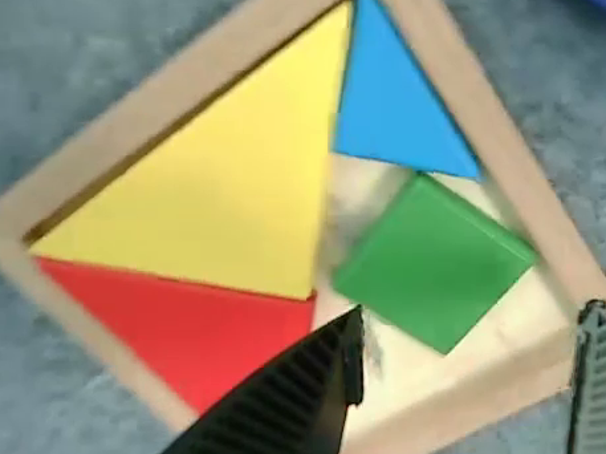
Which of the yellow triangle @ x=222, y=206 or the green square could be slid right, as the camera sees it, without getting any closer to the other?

The green square.

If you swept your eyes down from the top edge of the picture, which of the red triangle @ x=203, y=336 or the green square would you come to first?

The green square.

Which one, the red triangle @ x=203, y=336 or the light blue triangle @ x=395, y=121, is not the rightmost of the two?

The red triangle.

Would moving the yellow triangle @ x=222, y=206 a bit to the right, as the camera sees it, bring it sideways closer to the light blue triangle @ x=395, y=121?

Yes.

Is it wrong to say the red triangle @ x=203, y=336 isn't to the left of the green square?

Yes.

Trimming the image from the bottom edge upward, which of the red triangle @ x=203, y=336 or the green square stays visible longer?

The green square.

